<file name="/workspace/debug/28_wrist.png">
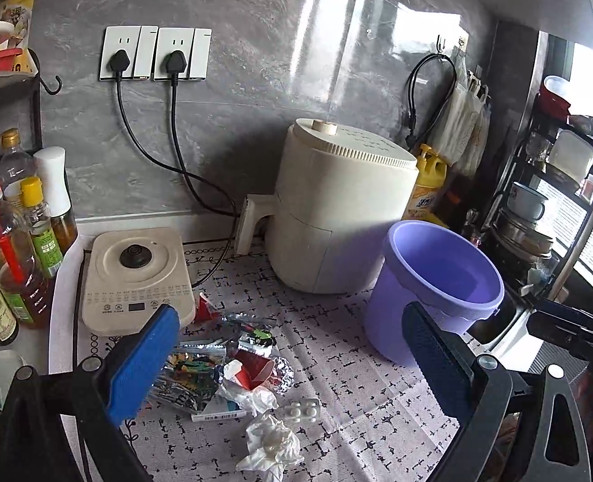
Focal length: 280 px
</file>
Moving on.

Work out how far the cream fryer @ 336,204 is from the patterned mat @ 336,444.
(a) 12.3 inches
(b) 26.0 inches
a

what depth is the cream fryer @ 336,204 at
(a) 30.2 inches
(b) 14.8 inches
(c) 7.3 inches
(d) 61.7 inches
b

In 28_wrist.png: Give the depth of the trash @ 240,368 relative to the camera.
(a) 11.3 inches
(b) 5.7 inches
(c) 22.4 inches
a

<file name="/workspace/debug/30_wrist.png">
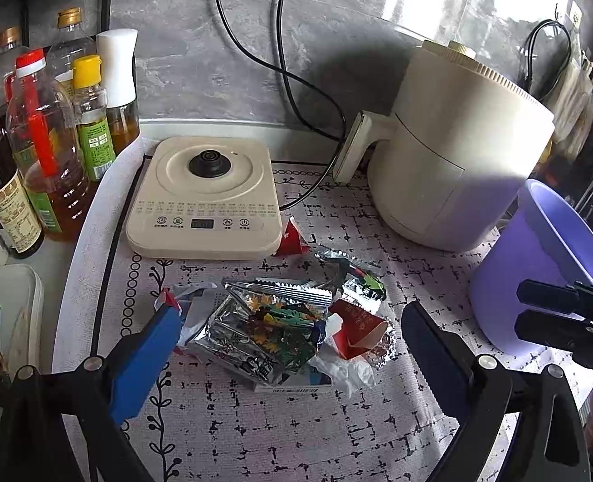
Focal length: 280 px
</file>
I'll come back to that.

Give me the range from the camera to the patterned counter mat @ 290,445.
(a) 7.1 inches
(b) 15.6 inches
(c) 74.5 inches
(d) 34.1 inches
a

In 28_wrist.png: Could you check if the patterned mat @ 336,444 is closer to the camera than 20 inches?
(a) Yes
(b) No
a

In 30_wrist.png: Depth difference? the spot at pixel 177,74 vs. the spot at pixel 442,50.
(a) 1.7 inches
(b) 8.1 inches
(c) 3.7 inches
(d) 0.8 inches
c

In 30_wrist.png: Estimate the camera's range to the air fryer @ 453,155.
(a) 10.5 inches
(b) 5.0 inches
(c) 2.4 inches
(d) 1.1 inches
a

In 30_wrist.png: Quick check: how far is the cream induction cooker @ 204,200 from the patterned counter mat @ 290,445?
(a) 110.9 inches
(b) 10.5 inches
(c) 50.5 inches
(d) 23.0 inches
b

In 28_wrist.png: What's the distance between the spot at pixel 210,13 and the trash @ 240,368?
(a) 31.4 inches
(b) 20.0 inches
b

